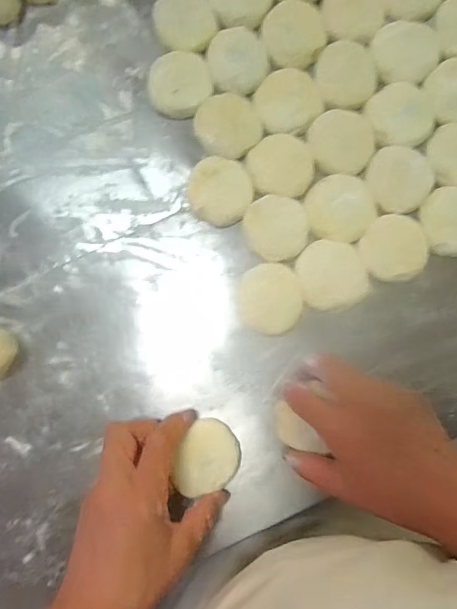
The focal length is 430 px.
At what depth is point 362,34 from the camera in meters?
0.394

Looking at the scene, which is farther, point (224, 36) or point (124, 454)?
point (224, 36)

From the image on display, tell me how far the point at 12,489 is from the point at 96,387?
11.5 cm

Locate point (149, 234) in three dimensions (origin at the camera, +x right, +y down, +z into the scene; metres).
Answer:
(-0.073, -0.064, 0.399)

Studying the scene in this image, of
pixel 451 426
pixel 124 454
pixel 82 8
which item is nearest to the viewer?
pixel 124 454

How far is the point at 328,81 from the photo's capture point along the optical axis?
395 millimetres

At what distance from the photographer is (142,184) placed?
0.403 metres

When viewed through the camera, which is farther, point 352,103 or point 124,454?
point 352,103

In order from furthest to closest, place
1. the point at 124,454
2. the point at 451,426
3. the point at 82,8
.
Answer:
the point at 82,8
the point at 451,426
the point at 124,454

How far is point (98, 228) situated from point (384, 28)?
0.318 metres

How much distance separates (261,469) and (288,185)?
251mm

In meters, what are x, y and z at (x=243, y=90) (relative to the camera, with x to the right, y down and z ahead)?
(0.013, -0.194, 0.392)

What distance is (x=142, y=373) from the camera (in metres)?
0.390

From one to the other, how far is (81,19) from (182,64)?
0.118 meters

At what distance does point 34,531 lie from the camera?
38.0 centimetres

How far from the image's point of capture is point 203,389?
388 millimetres

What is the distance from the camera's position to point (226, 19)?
0.399 metres

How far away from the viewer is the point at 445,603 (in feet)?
0.690

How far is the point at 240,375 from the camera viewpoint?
38.9 cm

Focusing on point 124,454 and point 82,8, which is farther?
point 82,8

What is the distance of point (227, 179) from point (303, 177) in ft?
0.223

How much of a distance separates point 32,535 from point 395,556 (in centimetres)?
30.1

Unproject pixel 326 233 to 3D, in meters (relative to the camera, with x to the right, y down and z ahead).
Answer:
(0.087, -0.063, 0.385)
